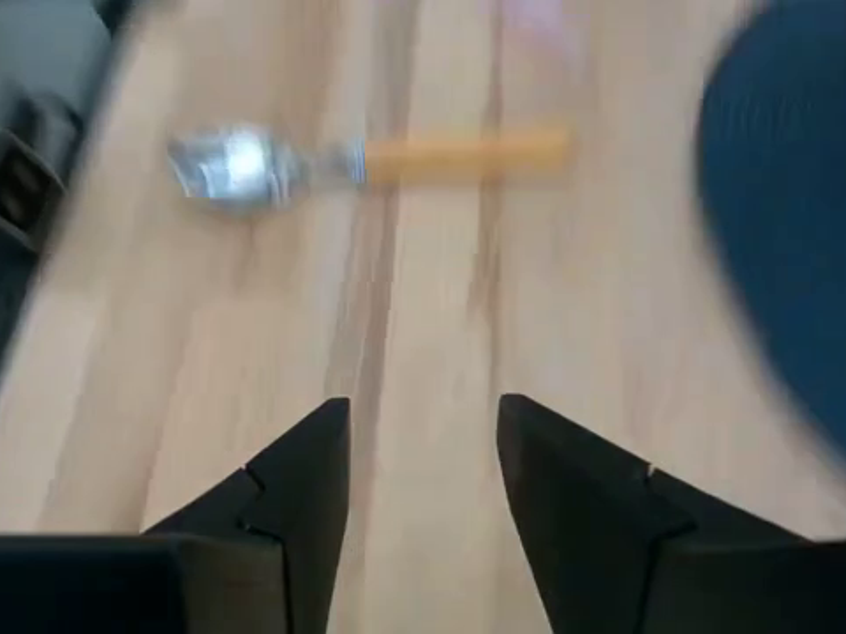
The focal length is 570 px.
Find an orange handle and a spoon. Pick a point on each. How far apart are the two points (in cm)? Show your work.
Orange handle: at (519, 152), depth ≈ 26.5 cm
Spoon: at (242, 169), depth ≈ 27.1 cm
Gap in the image plane ≈ 13.0 cm
Depth gap = 27.1 − 26.5 = 0.6 cm
Straight-line distance = √(gap in the image plane² + depth gap²) = √(13.0² + 0.6²) = 13.0 cm
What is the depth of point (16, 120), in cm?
28.9
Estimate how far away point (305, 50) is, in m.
0.324
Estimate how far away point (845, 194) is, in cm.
22.8
